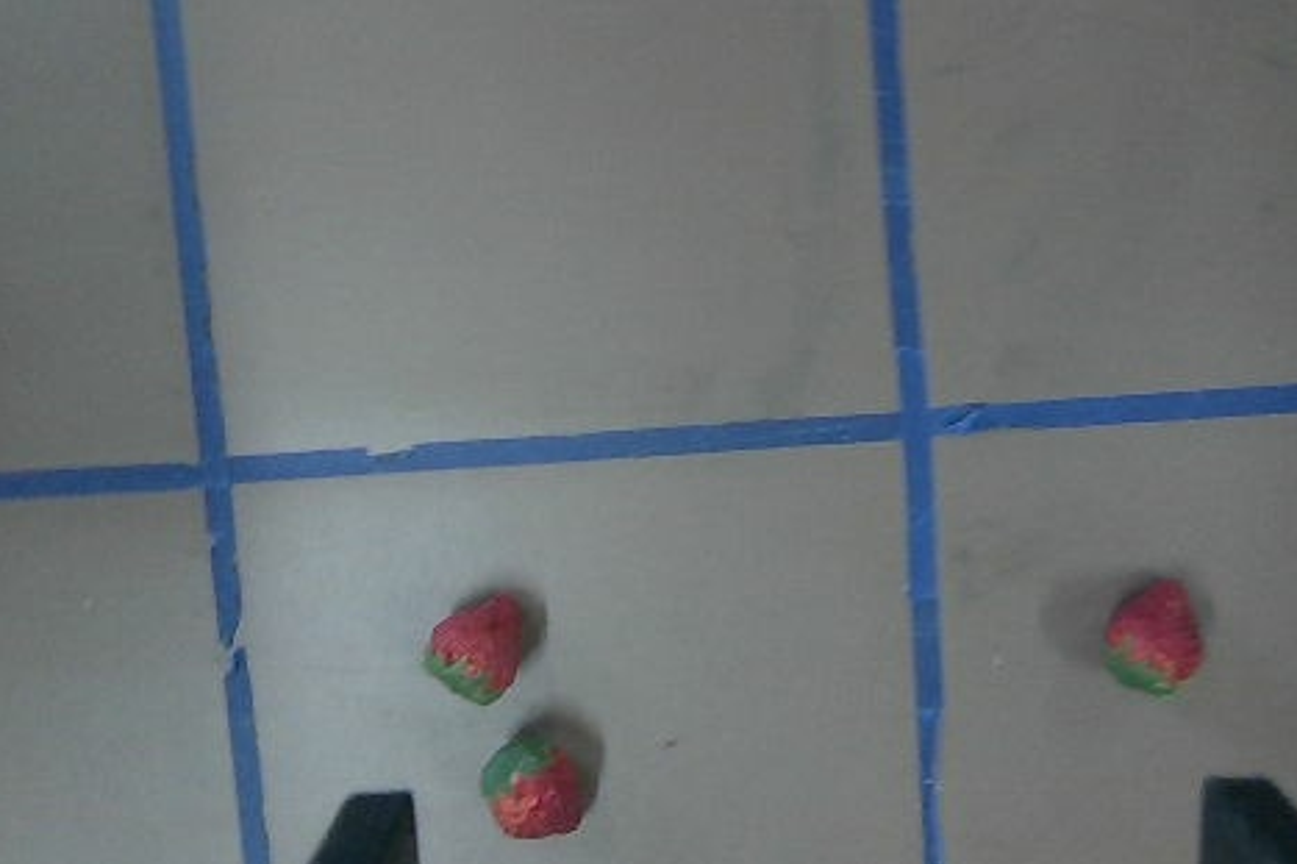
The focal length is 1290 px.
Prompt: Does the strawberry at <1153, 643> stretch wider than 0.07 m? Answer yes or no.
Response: No

